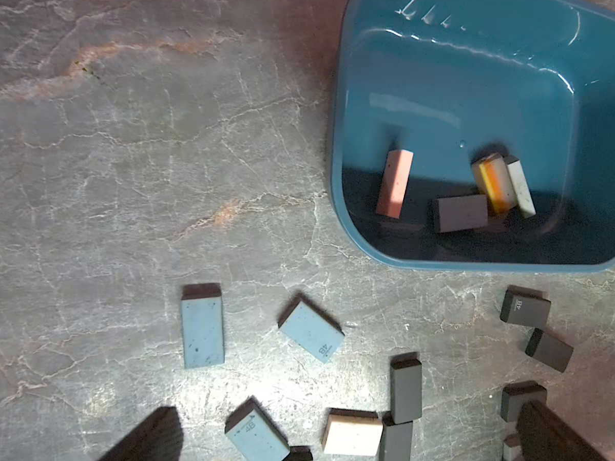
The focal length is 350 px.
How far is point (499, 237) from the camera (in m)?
0.291
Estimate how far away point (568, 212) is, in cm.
30.5
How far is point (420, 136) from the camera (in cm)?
26.5
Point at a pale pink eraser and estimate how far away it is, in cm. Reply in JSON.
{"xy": [399, 157], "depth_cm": 23.6}
